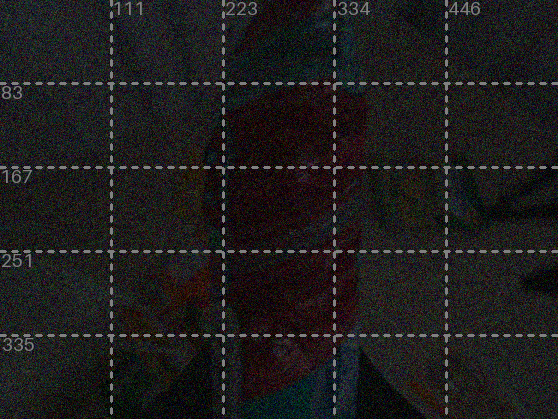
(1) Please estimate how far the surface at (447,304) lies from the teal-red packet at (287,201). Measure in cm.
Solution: Approx. 49.5 cm.
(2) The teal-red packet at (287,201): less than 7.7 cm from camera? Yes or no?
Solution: Yes.
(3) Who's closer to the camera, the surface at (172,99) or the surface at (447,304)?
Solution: The surface at (447,304).
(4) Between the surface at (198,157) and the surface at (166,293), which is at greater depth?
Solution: The surface at (198,157).
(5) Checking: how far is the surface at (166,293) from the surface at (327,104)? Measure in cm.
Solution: Approx. 43.5 cm.
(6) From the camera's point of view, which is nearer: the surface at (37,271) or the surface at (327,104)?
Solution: The surface at (327,104).
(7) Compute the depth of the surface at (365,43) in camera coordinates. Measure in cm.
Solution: Approx. 72.6 cm.
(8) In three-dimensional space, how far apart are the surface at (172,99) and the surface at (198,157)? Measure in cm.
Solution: Approx. 13.4 cm.
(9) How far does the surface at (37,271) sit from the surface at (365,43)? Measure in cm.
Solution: Approx. 73.1 cm.
